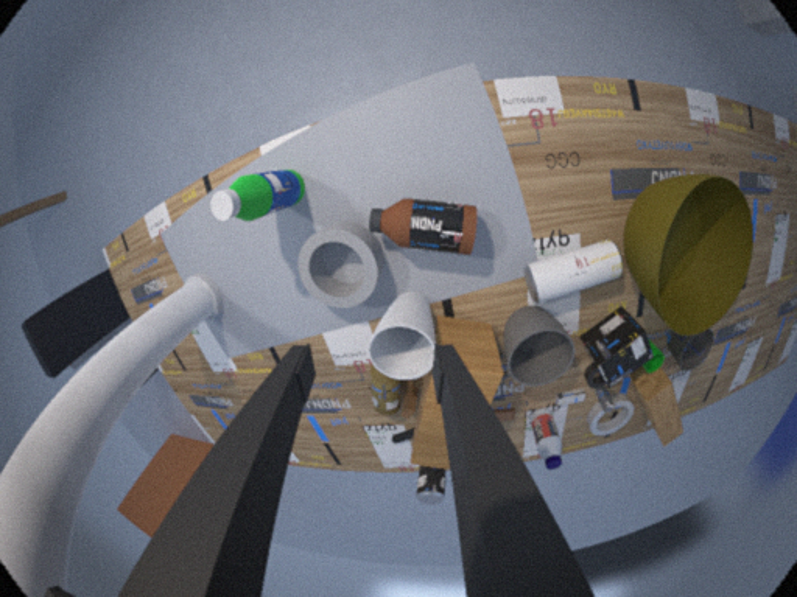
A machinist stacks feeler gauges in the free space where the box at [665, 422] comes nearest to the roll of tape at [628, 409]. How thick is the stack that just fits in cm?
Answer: 2.1
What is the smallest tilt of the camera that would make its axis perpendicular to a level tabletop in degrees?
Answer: 27
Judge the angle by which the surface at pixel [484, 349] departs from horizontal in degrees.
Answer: 90
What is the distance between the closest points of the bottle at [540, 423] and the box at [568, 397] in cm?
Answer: 2.4
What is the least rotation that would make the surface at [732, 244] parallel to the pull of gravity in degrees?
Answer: 8
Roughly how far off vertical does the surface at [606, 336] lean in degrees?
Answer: 0
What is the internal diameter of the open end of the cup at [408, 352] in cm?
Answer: 7.3
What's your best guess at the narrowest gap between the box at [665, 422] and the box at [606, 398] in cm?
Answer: 5.2
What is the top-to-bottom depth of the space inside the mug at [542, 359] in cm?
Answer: 7.1
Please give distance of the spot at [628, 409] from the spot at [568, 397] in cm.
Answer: 16.3
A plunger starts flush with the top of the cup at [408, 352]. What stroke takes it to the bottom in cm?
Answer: 10.6
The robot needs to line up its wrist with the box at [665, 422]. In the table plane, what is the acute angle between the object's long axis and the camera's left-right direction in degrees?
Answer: 44
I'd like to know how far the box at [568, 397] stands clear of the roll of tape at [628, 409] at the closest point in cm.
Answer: 5.4
